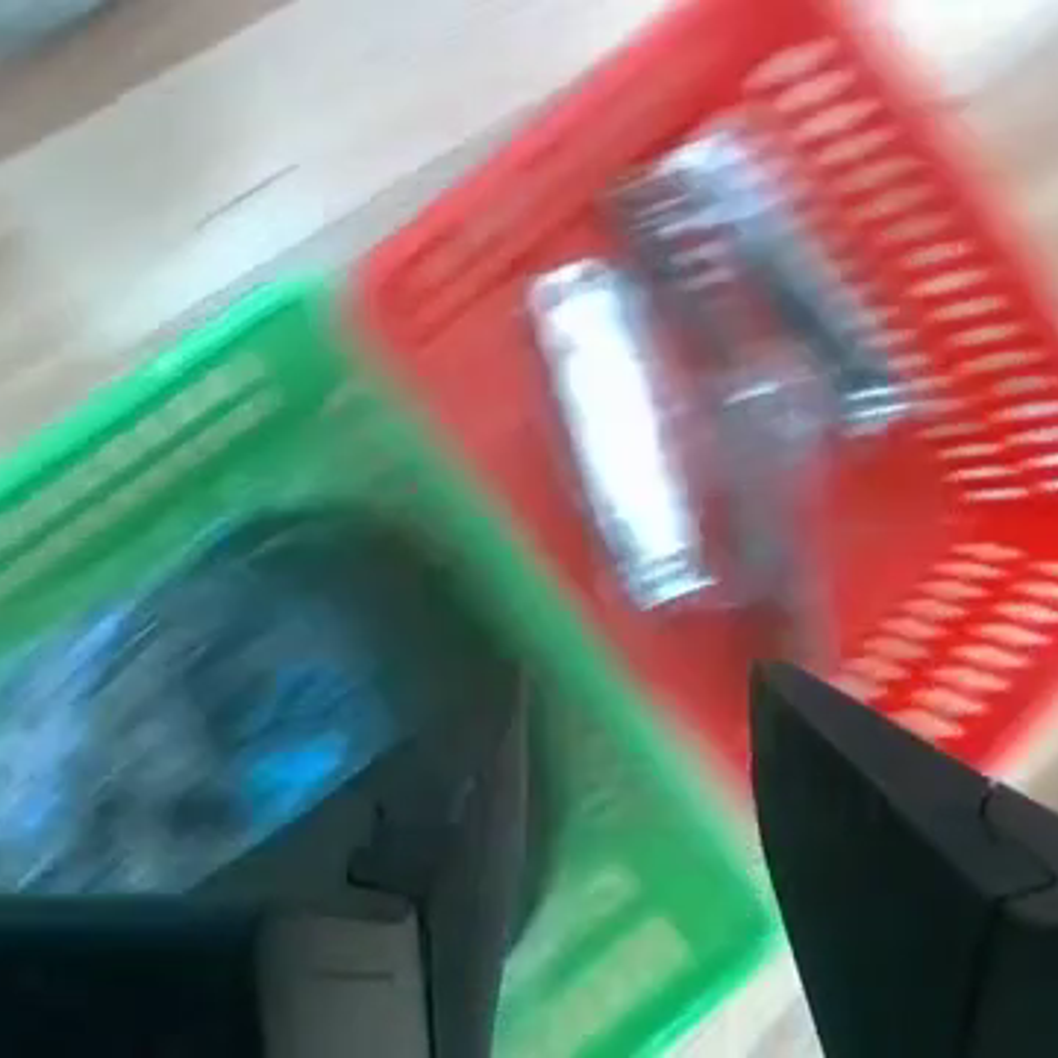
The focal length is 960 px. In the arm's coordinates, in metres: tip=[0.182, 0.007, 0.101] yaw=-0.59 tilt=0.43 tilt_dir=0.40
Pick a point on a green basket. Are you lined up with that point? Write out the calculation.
Green basket: at (254, 424)
Going straight down, the gripper lands at: (539, 650)
Error right in the picture ≈ -0.048 m
Error up in the picture ≈ 0.040 m
Picture right, in the arm's axes = (cos(yaw), sin(yaw)) = (cos(-0.59), sin(-0.59)) = (0.831, -0.556)
Picture up, in the arm's axes = (-sin(yaw), cos(yaw)) = (0.556, 0.831)
Move = error right × picture right + error up × picture up = -0.048 × (0.831, -0.556) + 0.040 × (0.556, 0.831) = (-0.018, 0.060) m
Goal = tip + move = (0.182, 0.007) + (-0.018, 0.060) = (0.164, 0.067) m
Distance to move = √((-0.018)² + 0.060²) = 0.063 m
Lined up (within 0.02 m)? 0.063 ≥ 0.02, so no
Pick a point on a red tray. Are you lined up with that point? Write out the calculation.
Red tray: at (1000, 533)
Going straight down, the gripper lands at: (539, 650)
Error right in the picture ≈ 0.127 m
Error up in the picture ≈ 0.021 m
Picture right, in the arm's axes = (cos(yaw), sin(yaw)) = (cos(-0.59), sin(-0.59)) = (0.831, -0.556)
Picture up, in the arm's axes = (-sin(yaw), cos(yaw)) = (0.556, 0.831)
Move = error right × picture right + error up × picture up = 0.127 × (0.831, -0.556) + 0.021 × (0.556, 0.831) = (0.117, -0.053) m
Goal = tip + move = (0.182, 0.007) + (0.117, -0.053) = (0.299, -0.046) m
Distance to move = √(0.117² + (-0.053)²) = 0.128 m
Lined up (within 0.02 m)? 0.128 ≥ 0.02, so no
